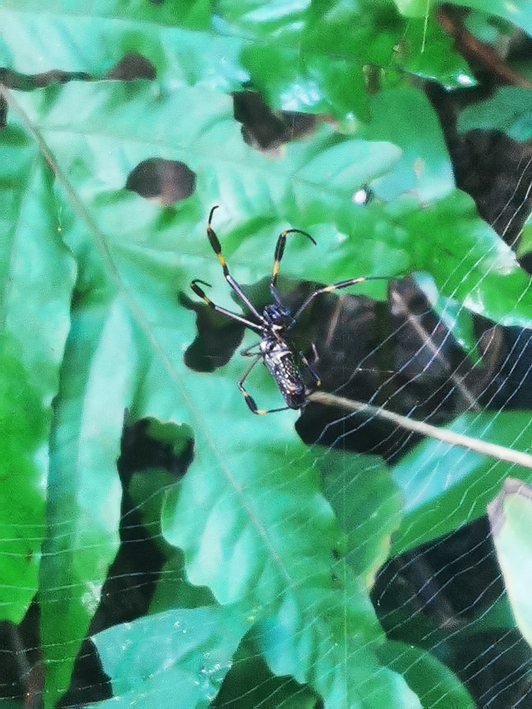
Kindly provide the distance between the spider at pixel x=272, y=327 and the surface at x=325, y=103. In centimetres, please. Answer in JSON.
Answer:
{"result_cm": 7.2}
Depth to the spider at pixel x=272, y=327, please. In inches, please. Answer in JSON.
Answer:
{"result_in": 12.8}
